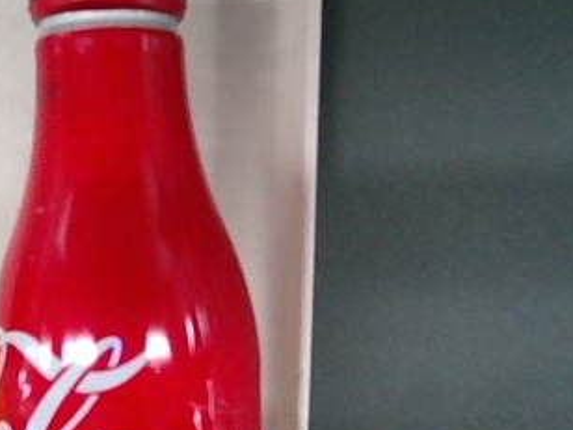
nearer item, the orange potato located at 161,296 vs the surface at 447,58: orange potato not visible
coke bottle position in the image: 129,285
